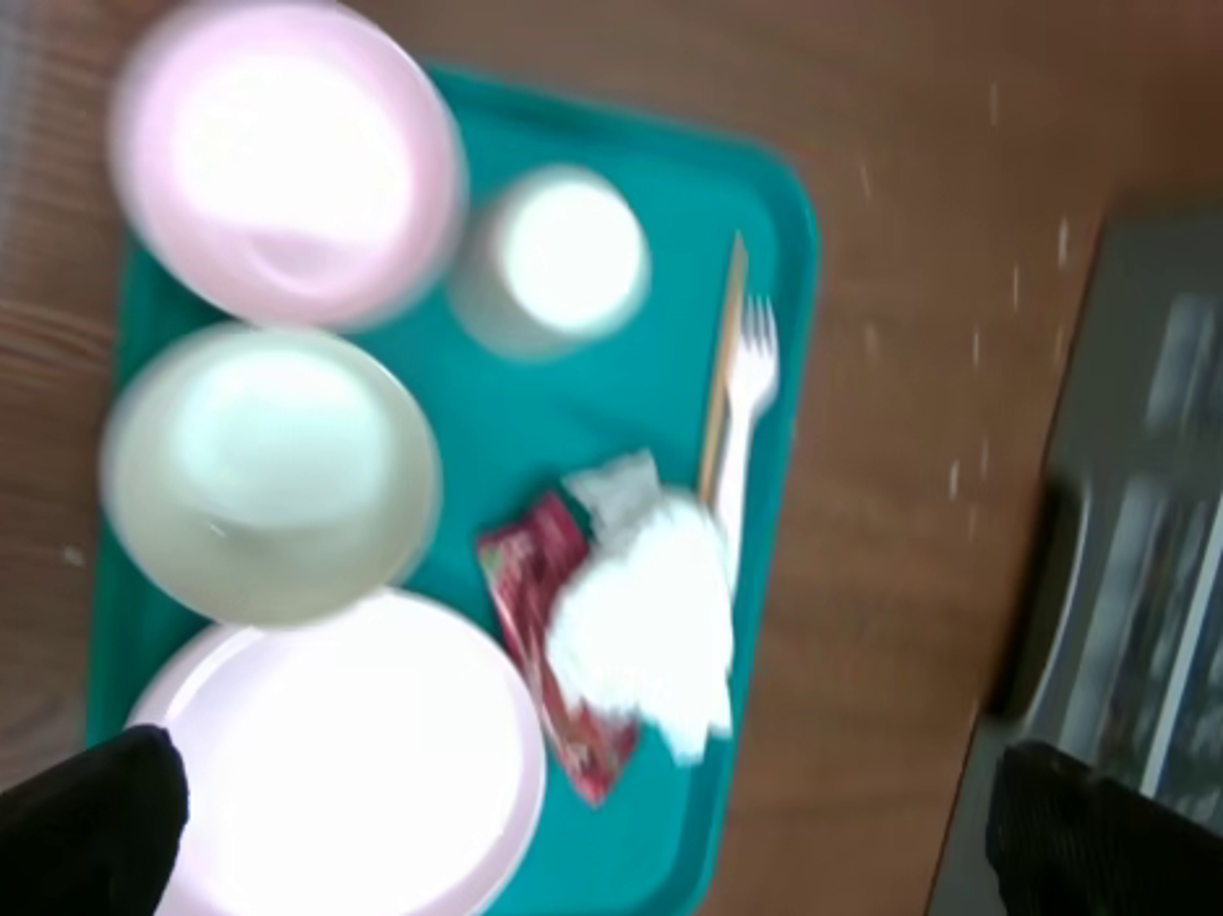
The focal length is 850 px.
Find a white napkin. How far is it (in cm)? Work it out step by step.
Position in the image: (642, 614)
Edge pixels: (640, 455), (640, 718)
Size in pixels = 718 - 455 = 263 px
Real size ≈ 13.1 cm
Distance from the camera = focal length × real size / size in pixels = 850 × 13.1 / 263 = 42.3 cm
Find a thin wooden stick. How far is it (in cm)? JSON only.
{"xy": [739, 259], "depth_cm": 41.6}
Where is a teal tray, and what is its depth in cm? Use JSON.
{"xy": [530, 421], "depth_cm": 40.0}
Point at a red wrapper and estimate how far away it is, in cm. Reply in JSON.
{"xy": [530, 557], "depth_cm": 39.0}
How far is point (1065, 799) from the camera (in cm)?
8.1
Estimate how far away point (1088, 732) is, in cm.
44.5
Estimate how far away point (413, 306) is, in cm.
37.7
